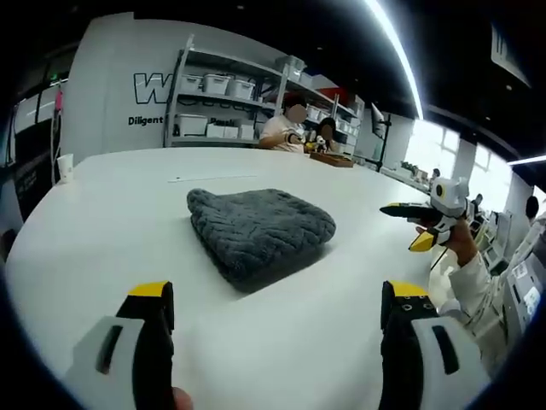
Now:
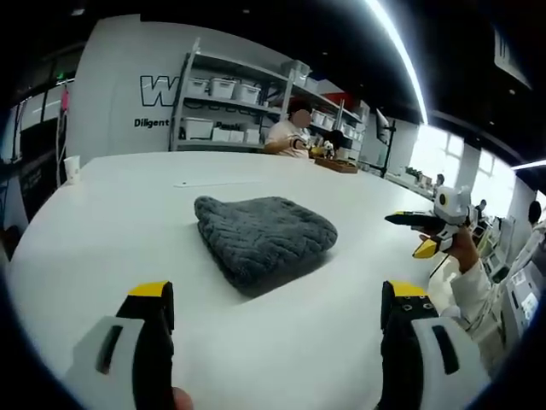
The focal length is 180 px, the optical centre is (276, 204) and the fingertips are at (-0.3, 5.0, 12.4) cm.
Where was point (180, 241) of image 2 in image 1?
[174, 236]
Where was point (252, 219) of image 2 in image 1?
[247, 210]
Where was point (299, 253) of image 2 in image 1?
[296, 245]
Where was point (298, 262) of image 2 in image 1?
[295, 254]
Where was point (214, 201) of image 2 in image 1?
[207, 194]
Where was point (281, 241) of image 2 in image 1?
[277, 233]
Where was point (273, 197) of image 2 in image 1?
[268, 189]
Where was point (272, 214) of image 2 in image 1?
[268, 206]
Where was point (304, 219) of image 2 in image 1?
[301, 210]
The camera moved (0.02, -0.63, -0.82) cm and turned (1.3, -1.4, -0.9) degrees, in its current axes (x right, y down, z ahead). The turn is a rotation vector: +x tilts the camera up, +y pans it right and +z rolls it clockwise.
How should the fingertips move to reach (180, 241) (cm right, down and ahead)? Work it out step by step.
In image 1: (174, 236)
Lens distortion: too large to triangulate
Depth by eye ≈ 24.6 cm
Right of the camera ≈ -14.9 cm
Down from the camera ≈ 5.6 cm
Offset = (right, down, depth) - fingertips = (-14.9, 5.6, 24.6) - (-0.3, 5.0, 12.4) = (-14.6, 0.6, 12.2) cm
Between the fingers? no
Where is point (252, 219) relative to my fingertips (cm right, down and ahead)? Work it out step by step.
In image 1: (247, 210)
Lens distortion: small
With the camera's turn undone = (247, 210) rotated by (-1.3, 1.4, 0.9) degrees = (251, 214)
Shift in y = 214 - 219 = -5 px, too small to triangulate
Depth by eye ≈ 27.9 cm
Right of the camera = (x - centre x) × depth / focal length = (252 - 276) × 27.9 / 180 = -3.7 cm
Down from the camera = (y - centre y) × depth / focal length = (219 - 204) × 27.9 / 180 = 2.3 cm
Offset = (right, down, depth) - fingertips = (-3.7, 2.3, 27.9) - (-0.3, 5.0, 12.4) = (-3.4, -2.7, 15.5) cm
Between the fingers? no
